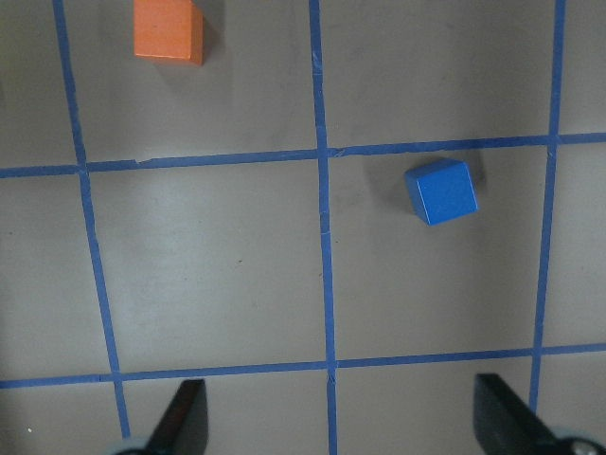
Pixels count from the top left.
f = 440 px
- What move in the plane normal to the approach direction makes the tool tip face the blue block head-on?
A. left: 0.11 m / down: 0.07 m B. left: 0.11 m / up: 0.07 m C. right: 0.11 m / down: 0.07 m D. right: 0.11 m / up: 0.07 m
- D
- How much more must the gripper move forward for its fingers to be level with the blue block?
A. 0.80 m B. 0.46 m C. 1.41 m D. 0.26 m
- D
